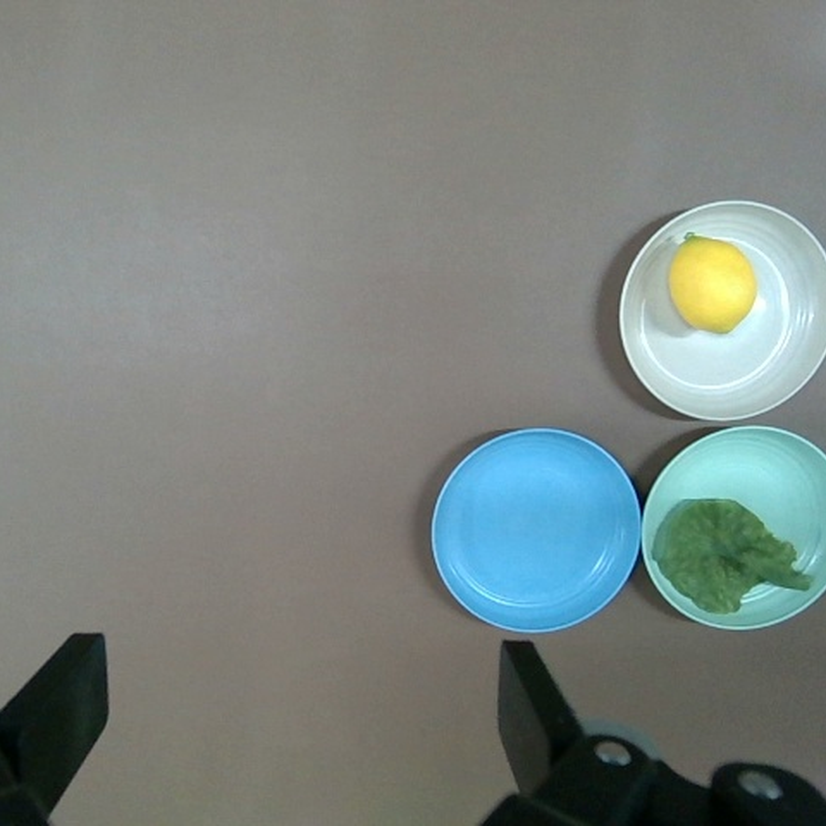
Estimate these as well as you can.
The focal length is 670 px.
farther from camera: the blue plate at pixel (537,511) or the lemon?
The blue plate.
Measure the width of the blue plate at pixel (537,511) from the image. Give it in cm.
~19.7 centimetres.
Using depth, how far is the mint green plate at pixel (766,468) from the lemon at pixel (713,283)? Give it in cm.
~20.2 centimetres.
